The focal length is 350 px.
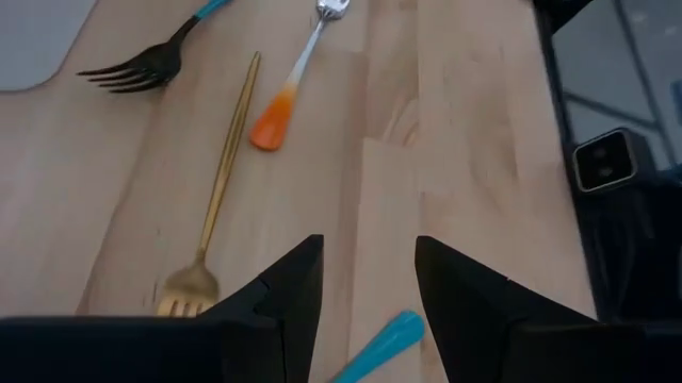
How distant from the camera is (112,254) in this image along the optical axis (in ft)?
0.584

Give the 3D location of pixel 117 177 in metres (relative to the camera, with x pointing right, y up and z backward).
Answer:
(-0.127, 0.010, -0.193)

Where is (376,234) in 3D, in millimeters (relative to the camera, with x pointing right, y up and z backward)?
(22, -26, -229)

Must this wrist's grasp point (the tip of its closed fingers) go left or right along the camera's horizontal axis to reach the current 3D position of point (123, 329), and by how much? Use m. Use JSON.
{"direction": "left", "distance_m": 0.032}

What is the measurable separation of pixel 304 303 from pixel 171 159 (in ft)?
0.549

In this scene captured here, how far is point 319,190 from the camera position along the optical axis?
0.228 m

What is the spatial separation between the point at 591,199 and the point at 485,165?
97 millimetres

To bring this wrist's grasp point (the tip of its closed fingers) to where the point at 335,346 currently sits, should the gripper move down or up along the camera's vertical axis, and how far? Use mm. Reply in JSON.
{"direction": "down", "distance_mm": 67}

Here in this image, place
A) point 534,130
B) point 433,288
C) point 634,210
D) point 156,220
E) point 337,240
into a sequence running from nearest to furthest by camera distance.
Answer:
point 433,288 → point 156,220 → point 337,240 → point 634,210 → point 534,130

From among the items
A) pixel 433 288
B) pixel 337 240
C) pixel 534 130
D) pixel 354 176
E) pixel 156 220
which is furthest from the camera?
pixel 534 130

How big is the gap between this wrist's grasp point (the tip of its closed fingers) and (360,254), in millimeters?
112

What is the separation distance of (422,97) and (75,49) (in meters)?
0.245

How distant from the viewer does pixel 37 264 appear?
16.7cm

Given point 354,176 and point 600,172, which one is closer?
point 354,176

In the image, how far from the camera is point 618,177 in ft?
0.875

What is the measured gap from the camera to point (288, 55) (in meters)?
0.261

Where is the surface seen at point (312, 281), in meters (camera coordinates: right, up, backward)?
(-0.007, -0.021, -0.084)

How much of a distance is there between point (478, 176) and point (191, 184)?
0.211 meters

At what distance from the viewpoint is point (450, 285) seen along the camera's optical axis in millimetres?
80

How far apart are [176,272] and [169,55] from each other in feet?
0.469

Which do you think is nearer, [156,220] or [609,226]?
[156,220]

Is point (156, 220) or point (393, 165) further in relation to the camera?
point (393, 165)

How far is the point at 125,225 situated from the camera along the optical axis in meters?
0.185

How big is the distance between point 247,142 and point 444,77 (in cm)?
18.6

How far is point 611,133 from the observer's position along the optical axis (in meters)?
0.279

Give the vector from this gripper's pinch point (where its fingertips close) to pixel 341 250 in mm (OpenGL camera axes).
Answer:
(-11, -16, -108)

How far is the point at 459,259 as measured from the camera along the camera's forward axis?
0.285ft
